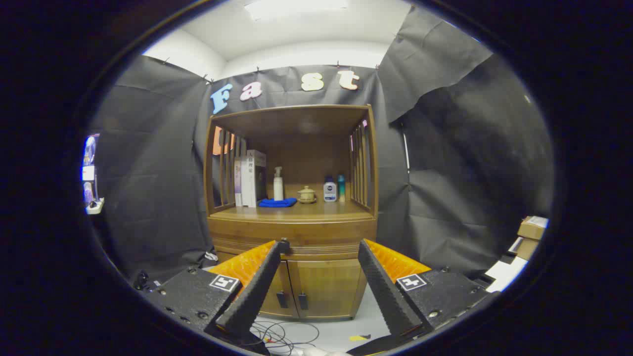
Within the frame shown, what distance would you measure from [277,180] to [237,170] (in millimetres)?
201

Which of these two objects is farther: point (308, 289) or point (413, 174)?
point (413, 174)

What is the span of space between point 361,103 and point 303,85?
0.538 m

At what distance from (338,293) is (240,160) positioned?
72.1 cm

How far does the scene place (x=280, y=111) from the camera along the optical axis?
45.4cm

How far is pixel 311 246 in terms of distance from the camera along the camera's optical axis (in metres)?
0.426

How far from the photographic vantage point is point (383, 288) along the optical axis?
2.72 inches

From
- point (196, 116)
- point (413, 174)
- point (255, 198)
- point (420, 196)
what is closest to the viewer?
point (255, 198)

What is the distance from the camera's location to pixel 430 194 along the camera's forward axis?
768 mm

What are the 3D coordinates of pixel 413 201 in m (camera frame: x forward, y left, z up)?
(0.880, -0.587, -0.154)

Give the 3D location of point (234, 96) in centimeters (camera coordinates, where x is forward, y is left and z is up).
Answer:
(113.3, 81.9, 90.9)

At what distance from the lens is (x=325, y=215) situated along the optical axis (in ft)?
1.586

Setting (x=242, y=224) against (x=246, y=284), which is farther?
(x=242, y=224)

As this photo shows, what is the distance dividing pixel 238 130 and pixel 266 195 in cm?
38.3

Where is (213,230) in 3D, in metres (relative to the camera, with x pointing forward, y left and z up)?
(0.419, 0.361, -0.193)

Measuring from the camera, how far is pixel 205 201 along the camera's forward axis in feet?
1.386

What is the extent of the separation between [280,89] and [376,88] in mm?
834

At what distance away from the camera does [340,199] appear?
0.763m

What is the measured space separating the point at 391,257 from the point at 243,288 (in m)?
0.107

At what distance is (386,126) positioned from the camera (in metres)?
1.030

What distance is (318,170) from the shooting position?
0.784m

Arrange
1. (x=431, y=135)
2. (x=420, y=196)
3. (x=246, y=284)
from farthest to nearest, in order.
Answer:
(x=420, y=196) → (x=431, y=135) → (x=246, y=284)

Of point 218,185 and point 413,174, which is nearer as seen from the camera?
point 413,174
